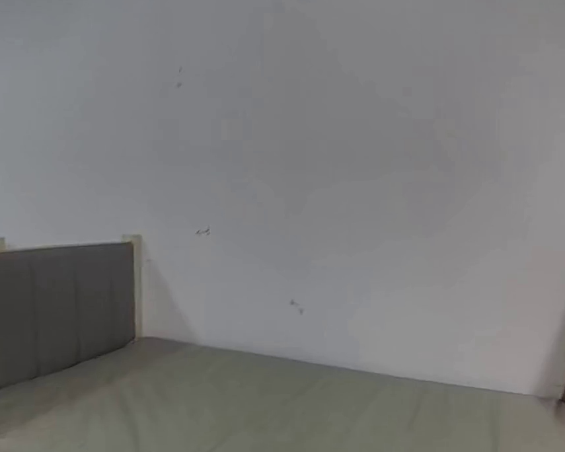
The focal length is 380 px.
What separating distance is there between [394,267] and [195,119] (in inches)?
31.73

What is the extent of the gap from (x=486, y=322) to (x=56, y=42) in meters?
2.025

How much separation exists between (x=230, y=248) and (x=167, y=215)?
26.5 cm

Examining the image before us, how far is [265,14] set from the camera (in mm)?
1226

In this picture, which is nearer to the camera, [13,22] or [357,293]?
[357,293]

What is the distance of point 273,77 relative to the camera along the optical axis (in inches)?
47.91

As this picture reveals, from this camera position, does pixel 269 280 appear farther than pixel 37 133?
No

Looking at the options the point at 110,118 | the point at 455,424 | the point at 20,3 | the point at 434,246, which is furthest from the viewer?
the point at 20,3

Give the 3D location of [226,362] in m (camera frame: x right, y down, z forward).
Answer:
(-0.154, 0.401, 1.055)

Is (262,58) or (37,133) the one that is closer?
(262,58)

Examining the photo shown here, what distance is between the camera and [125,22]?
1.363m

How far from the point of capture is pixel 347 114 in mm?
1156

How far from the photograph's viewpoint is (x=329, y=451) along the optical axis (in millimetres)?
611

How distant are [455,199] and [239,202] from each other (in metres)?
0.671

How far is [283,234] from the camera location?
119.8 centimetres

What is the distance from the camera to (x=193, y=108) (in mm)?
1283

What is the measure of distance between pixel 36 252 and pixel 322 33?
1.105 m

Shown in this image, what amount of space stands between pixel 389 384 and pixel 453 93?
2.814ft

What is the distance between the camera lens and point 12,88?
1530 mm

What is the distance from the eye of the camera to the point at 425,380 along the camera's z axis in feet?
3.378

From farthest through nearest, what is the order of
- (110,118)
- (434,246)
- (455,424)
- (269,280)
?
(110,118)
(269,280)
(434,246)
(455,424)

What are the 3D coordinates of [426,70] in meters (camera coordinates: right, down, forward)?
(0.465, -0.482, 1.092)

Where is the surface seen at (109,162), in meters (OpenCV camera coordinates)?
(-0.655, -0.270, 1.363)
